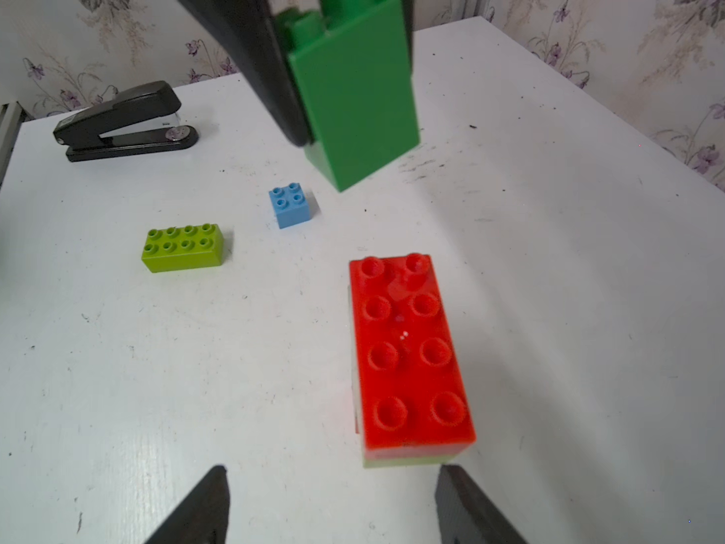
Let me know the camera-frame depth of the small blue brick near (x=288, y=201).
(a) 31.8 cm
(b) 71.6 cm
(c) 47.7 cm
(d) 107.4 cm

(a) 31.8 cm

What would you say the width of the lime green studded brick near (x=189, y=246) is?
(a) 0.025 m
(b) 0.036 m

(b) 0.036 m

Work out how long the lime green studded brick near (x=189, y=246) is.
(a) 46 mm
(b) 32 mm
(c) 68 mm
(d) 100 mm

(c) 68 mm

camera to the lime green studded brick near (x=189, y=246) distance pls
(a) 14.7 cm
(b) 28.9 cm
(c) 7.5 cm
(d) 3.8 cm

(b) 28.9 cm

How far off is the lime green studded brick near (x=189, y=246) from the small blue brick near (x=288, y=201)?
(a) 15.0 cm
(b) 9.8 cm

(b) 9.8 cm

